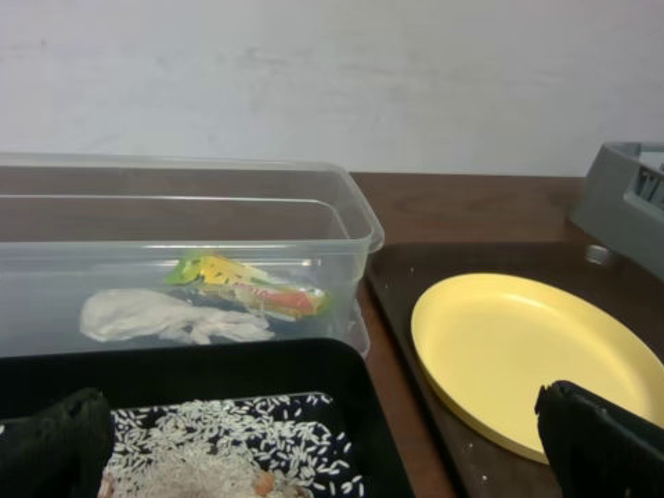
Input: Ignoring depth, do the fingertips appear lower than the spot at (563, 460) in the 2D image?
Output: no
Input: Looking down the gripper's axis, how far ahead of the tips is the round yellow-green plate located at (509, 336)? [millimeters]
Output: 223
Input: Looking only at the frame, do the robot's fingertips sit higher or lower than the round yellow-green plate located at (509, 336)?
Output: lower
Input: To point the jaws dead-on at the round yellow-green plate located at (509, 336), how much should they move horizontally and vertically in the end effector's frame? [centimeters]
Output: right: 15.2; down: 15.0
